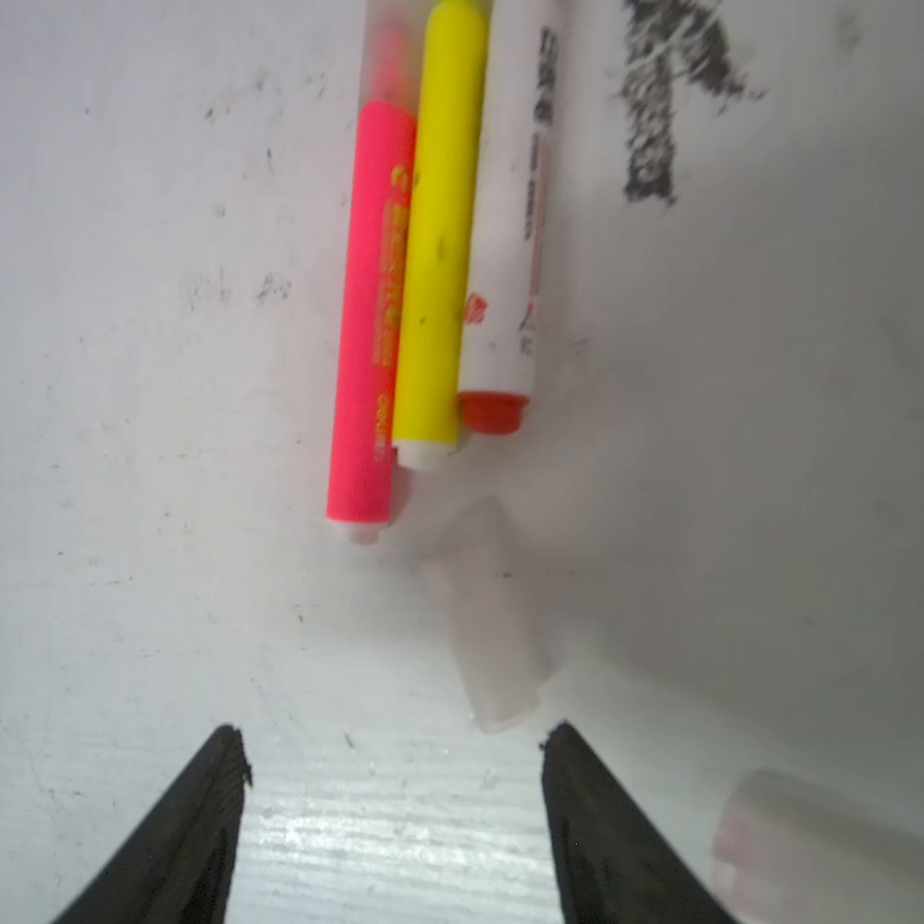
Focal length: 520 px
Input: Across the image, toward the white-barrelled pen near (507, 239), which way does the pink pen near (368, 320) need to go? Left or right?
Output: right
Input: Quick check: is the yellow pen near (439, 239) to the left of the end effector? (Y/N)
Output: N
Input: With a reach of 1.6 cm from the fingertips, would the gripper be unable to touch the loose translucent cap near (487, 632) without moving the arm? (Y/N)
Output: Y
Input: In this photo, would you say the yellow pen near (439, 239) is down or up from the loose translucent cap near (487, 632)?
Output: up
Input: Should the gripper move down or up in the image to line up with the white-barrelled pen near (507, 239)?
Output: up
